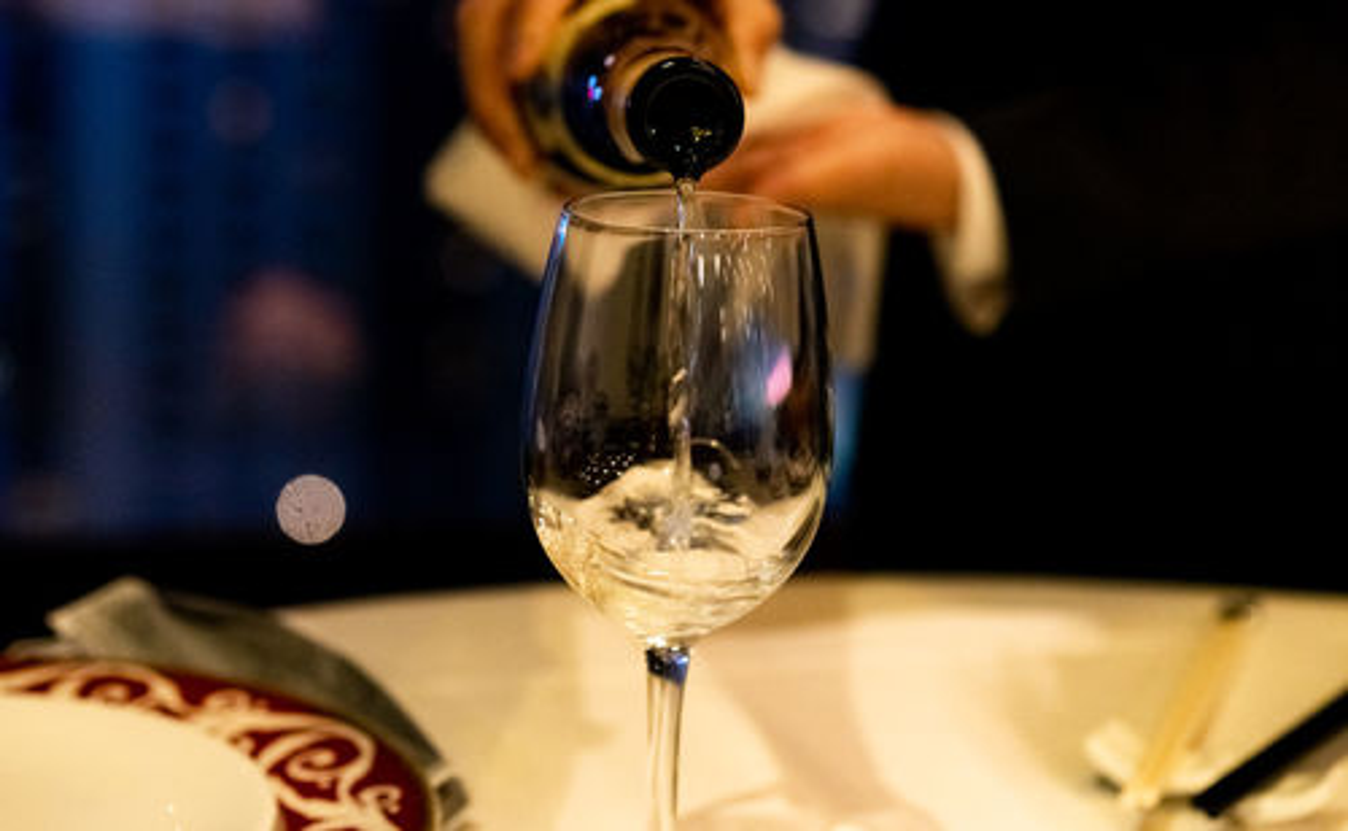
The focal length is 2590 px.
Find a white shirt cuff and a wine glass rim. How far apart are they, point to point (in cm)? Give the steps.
White shirt cuff: pixel (974, 238), depth: about 101.5 cm
Wine glass rim: pixel (764, 211), depth: about 69.6 cm
Offset in the image plane: about 9.4 cm
Depth offset = 101.5 - 69.6 = 31.9 cm
Straight-line distance = sqrt(offset in the image plane^2 + depth offset^2) = sqrt(9.4^2 + 31.9^2) = 33.3 cm
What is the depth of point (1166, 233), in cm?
102.9
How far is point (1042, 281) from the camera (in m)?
1.014
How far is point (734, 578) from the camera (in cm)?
68.4
